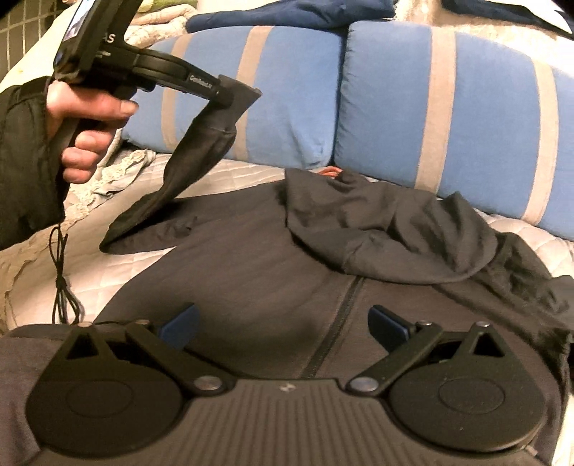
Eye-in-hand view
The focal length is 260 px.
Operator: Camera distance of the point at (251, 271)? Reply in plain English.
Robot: The camera sees the point at (251, 271) at a depth of 27.8 centimetres.
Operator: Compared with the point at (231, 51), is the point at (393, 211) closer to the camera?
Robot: yes
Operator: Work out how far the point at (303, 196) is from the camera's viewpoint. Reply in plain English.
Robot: The point at (303, 196) has a depth from the camera of 34.5 centimetres.
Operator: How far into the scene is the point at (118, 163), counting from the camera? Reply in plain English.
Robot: The z-distance from the camera to the point at (118, 163) is 60.1 centimetres.
